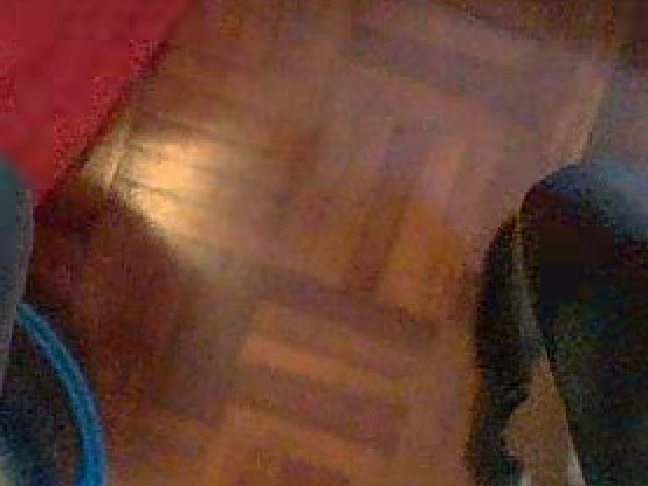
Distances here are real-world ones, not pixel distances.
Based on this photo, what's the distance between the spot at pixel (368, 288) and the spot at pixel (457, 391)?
Around 9.2 cm.
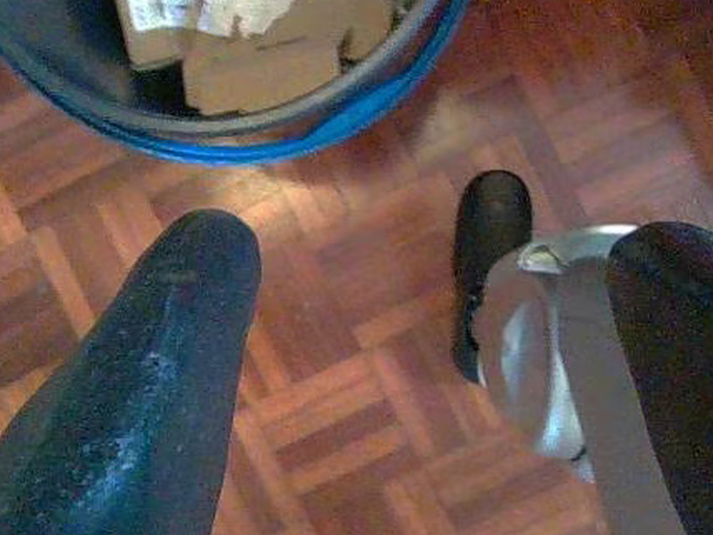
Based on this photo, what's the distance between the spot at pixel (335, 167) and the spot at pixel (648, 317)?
Around 56.6 cm.
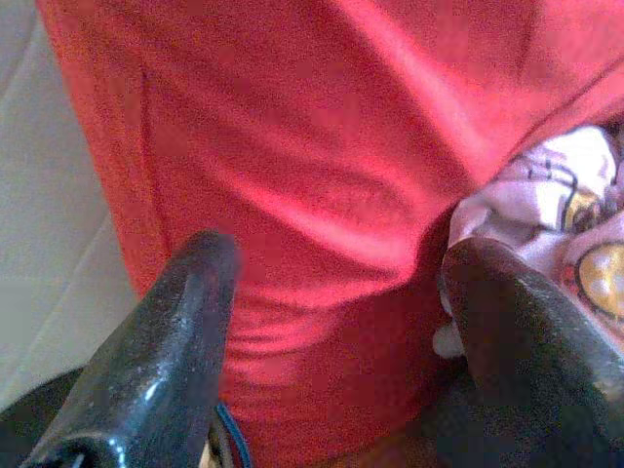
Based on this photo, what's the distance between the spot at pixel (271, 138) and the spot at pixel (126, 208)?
Around 10.6 cm.
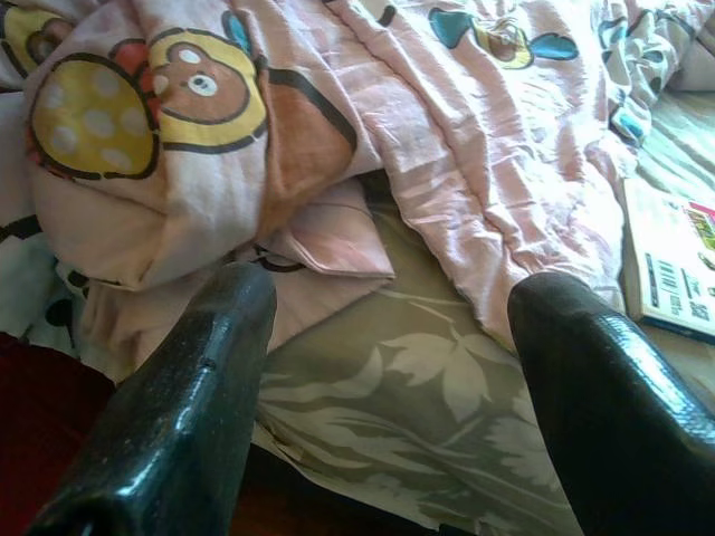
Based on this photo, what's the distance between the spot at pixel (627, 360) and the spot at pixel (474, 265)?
Around 22.4 cm.
